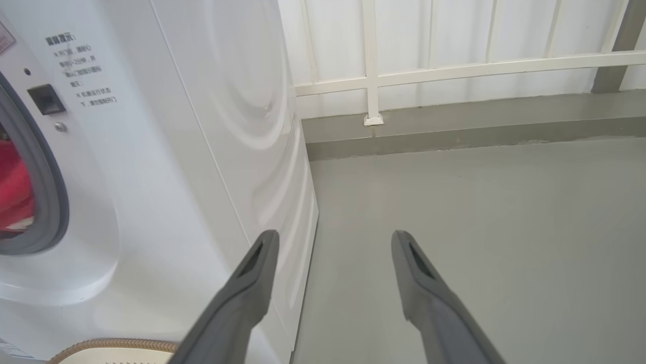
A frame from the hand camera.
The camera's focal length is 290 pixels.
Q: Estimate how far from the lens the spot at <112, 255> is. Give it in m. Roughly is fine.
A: ~0.32 meters.
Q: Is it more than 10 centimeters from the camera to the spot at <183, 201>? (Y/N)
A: Y.
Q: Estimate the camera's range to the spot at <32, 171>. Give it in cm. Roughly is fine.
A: ~27 centimeters.
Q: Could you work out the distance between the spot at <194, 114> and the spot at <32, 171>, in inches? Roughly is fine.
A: ~7 inches.
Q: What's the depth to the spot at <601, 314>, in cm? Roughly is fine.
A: ~47 centimeters.
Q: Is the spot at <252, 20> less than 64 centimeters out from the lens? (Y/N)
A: Y.
